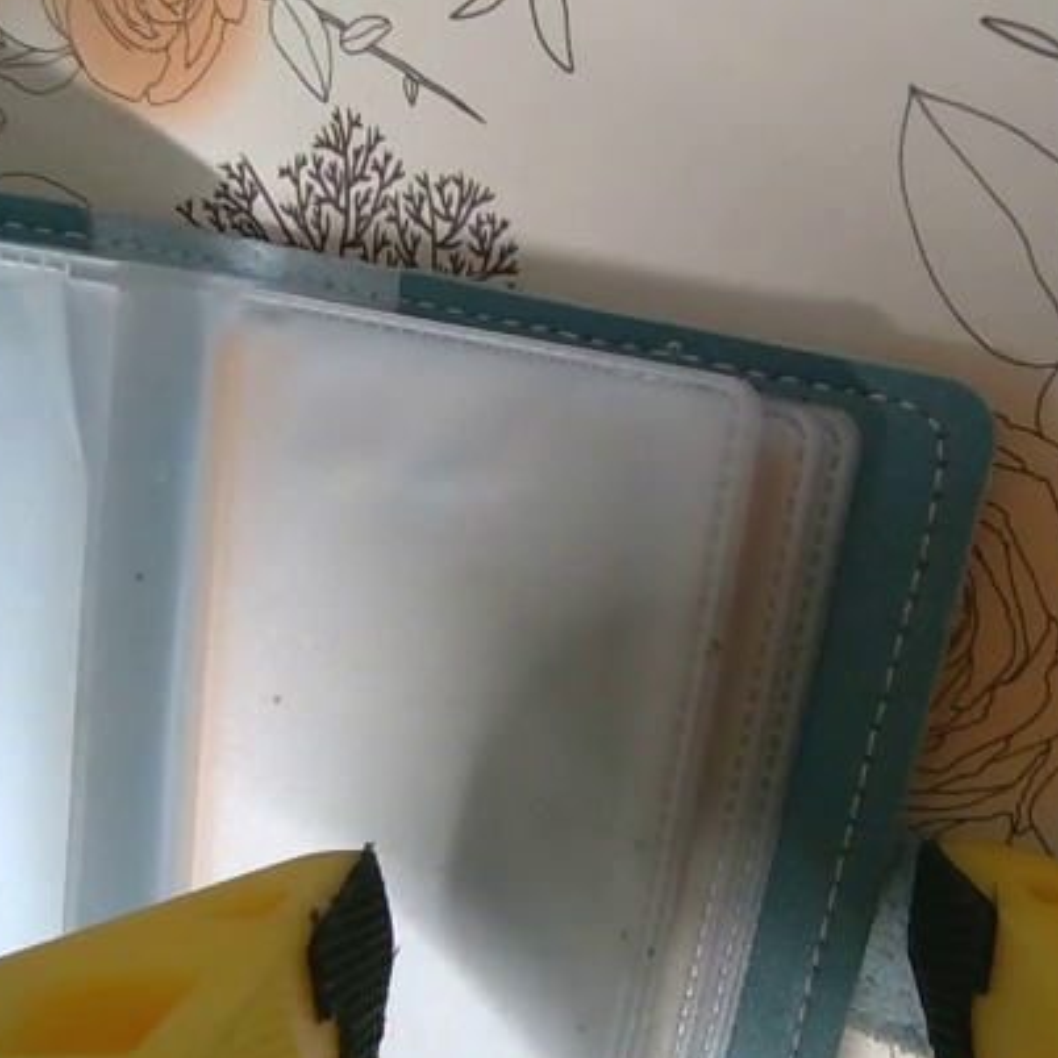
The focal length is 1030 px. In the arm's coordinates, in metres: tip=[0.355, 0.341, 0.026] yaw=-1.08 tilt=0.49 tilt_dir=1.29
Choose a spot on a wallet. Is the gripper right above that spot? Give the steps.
Wallet: pixel (222, 556)
Going straight down, the gripper lands at: (655, 893)
Gap right in the image ≈ -0.047 m
Gap up in the image ≈ 0.029 m
Image right, in the arm's axes = (cos(yaw), sin(yaw)) = (cos(-1.08), sin(-1.08)) = (0.471, -0.882)
Image up, in the arm's axes = (-sin(yaw), cos(yaw)) = (0.882, 0.471)
Move = gap right × image right + gap up × image up = -0.047 × (0.471, -0.882) + 0.029 × (0.882, 0.471) = (0.003, 0.055) m
Goal = tip + move = (0.355, 0.341) + (0.003, 0.055) = (0.358, 0.396) m
Length of the move = √(0.003² + 0.055²) = 0.055 m
Lined up (within 0.02 m)? 0.055 ≥ 0.02, so no
